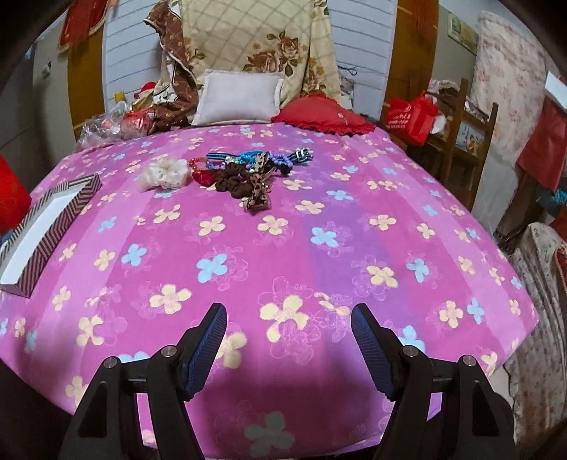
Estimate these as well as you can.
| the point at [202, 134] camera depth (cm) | 61 |
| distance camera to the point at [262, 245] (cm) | 26 |
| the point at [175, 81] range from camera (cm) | 72 |
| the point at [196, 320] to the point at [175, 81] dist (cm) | 113 |
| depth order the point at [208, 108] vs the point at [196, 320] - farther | point at [208, 108] |
